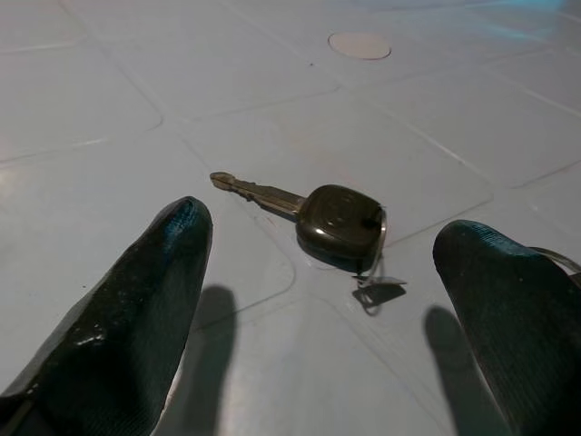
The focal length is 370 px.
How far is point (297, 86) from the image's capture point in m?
0.226

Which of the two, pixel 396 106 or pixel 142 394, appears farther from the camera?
pixel 396 106

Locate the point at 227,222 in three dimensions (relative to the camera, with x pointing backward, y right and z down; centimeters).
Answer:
(-14.7, -2.5, 0.3)

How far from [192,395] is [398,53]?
0.886 ft

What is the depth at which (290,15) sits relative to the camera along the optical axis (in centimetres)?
30.3

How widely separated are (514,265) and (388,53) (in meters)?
0.245

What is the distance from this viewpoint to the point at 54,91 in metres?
0.193

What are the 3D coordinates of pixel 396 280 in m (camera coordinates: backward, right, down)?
(-0.137, 0.039, 0.024)

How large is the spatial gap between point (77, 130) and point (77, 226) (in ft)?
0.202

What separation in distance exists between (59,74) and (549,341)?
0.244m

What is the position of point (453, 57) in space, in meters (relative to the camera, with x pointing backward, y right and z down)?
(-0.287, 0.128, -0.124)

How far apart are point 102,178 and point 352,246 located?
10.8 cm

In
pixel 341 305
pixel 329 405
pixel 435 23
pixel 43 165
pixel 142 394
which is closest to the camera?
pixel 142 394

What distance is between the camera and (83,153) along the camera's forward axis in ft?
0.537

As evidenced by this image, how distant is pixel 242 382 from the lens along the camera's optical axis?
0.108 m

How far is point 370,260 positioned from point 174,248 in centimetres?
8.6

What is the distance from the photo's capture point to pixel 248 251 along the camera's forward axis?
0.139 metres

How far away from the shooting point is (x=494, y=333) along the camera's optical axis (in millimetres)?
76

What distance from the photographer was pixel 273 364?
11.2 centimetres

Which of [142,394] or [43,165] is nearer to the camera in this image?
[142,394]

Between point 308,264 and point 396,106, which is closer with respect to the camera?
point 308,264

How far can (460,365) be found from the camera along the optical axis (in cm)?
11.9

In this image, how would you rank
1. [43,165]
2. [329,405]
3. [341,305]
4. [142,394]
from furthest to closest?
[43,165], [341,305], [329,405], [142,394]
